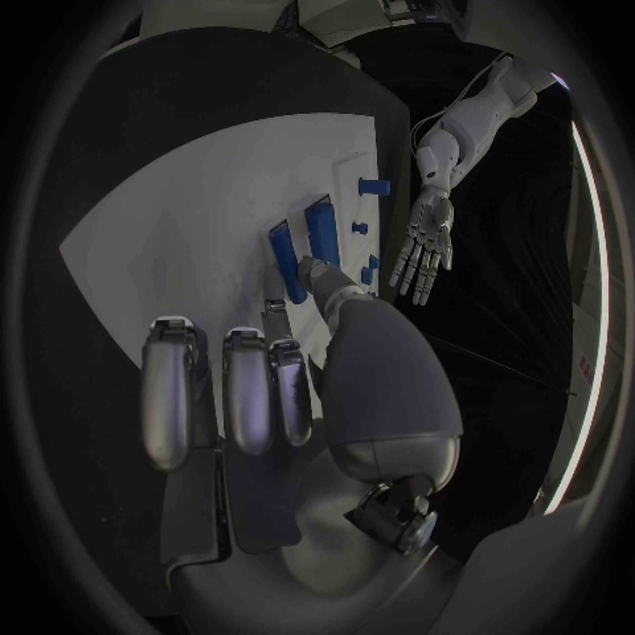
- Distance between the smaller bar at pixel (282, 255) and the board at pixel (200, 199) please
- Just about 69 mm.
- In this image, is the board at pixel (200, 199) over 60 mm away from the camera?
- yep
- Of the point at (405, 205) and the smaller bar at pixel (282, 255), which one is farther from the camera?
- Farther: the point at (405, 205)
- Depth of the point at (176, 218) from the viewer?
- Looks like 82 mm.
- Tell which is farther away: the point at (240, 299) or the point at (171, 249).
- Looks like the point at (240, 299).
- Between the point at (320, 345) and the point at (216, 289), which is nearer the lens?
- The closer one is the point at (216, 289).
